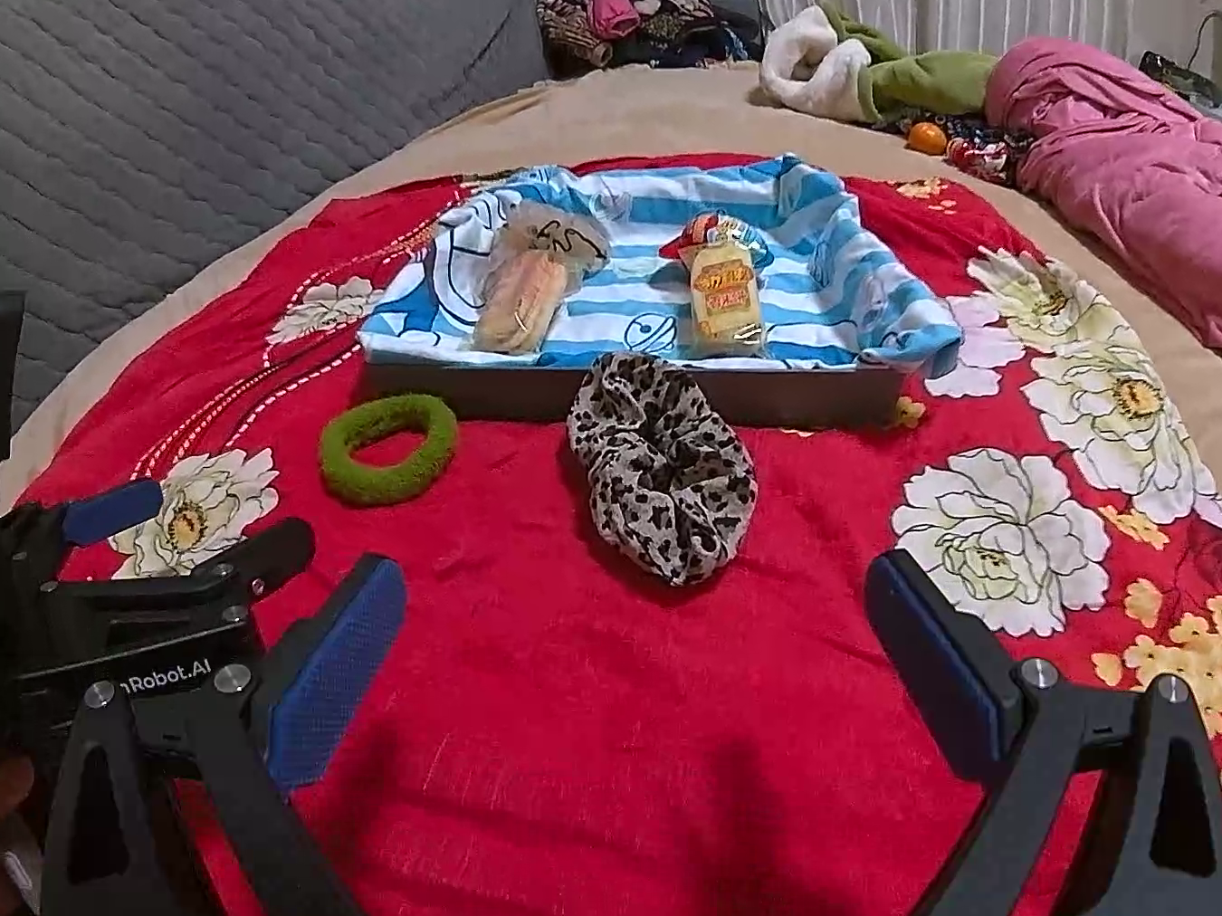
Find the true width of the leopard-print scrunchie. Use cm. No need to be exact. around 6 centimetres
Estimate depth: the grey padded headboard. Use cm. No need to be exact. around 84 centimetres
